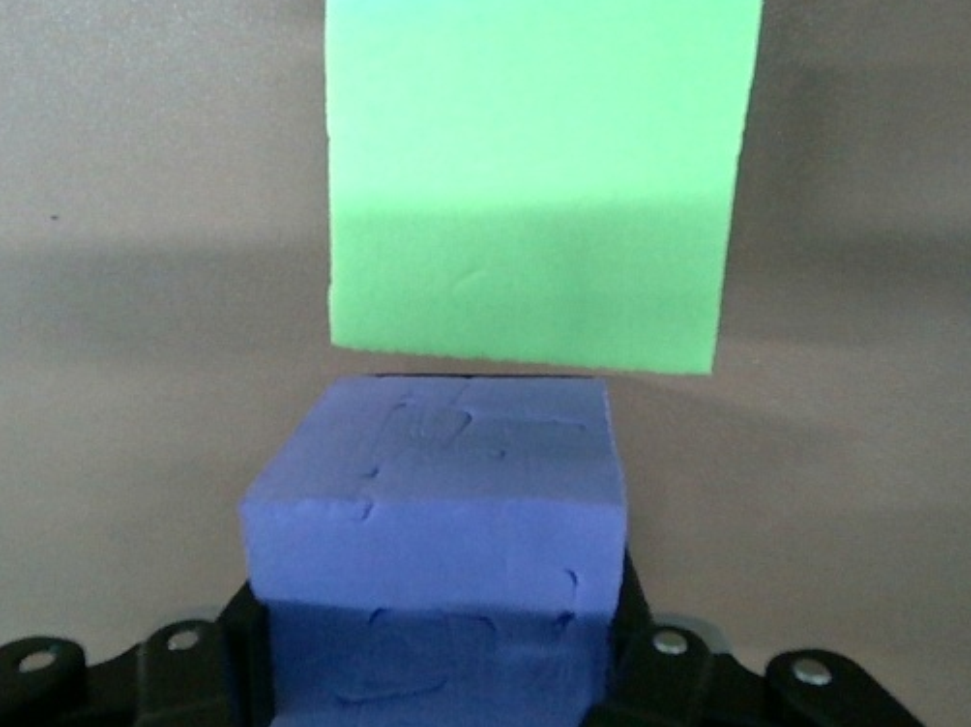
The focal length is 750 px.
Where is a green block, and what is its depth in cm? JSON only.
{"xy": [538, 99], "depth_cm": 10.9}
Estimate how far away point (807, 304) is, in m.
0.169
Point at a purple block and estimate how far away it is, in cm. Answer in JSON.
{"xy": [436, 524], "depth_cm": 11.8}
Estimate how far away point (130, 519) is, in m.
0.197
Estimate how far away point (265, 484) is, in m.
0.125
